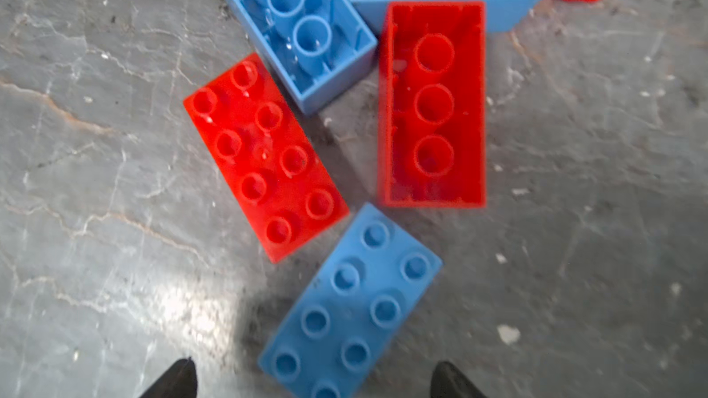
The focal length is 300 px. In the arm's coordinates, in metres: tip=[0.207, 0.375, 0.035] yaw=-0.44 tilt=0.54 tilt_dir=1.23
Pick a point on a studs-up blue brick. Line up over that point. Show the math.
Studs-up blue brick: at (348, 311)
Spot straight below the gripper: (312, 369)
Offset right in the picture ≈ 0.012 m
Offset up in the picture ≈ 0.018 m
Picture right, in the arm's axes = (cos(yaw), sin(yaw)) = (cos(-0.44), sin(-0.44)) = (0.905, -0.426)
Picture up, in the arm's axes = (-sin(yaw), cos(yaw)) = (0.426, 0.905)
Move = offset right · picture right + offset up · picture up = 0.012 · (0.905, -0.426) + 0.018 · (0.426, 0.905) = (0.019, 0.011) m
Goal = tip + move = (0.207, 0.375) + (0.019, 0.011) = (0.226, 0.386) m
Length of the move = √(0.019² + 0.011²) = 0.022 m
Lined up before the move (within 0.02 m)? 0.022 ≥ 0.02, so no
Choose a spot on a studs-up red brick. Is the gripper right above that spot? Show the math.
Studs-up red brick: at (264, 159)
Spot straight below the gripper: (312, 369)
Offset right in the picture ≈ -0.017 m
Offset up in the picture ≈ 0.066 m
Picture right, in the arm's axes = (cos(yaw), sin(yaw)) = (cos(-0.44), sin(-0.44)) = (0.905, -0.426)
Picture up, in the arm's axes = (-sin(yaw), cos(yaw)) = (0.426, 0.905)
Move = offset right · picture right + offset up · picture up = -0.017 · (0.905, -0.426) + 0.066 · (0.426, 0.905) = (0.013, 0.067) m
Goal = tip + move = (0.207, 0.375) + (0.013, 0.067) = (0.220, 0.442) m
Length of the move = √(0.013² + 0.067²) = 0.068 m
Lined up (within 0.02 m)? 0.068 ≥ 0.02, so no
